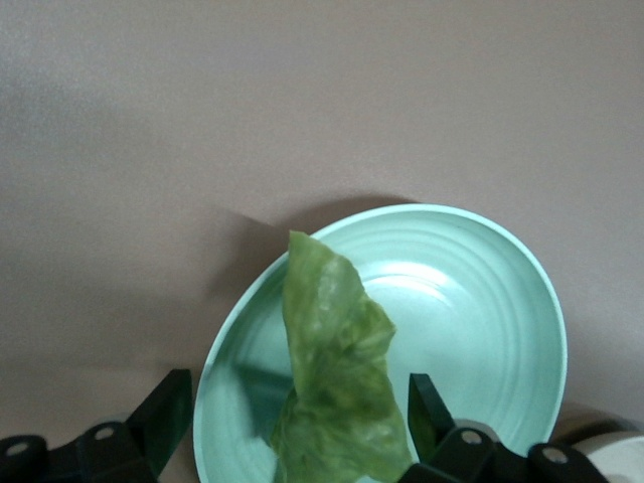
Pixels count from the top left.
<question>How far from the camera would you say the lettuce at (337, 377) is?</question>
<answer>~15.1 centimeters</answer>
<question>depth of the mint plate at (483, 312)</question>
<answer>~21.7 centimeters</answer>
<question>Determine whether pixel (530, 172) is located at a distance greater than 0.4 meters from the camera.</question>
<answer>no</answer>
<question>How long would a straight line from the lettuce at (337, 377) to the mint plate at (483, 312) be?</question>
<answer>~10.8 centimeters</answer>
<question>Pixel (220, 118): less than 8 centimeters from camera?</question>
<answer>no</answer>
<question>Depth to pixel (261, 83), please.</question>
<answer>~17.2 centimeters</answer>
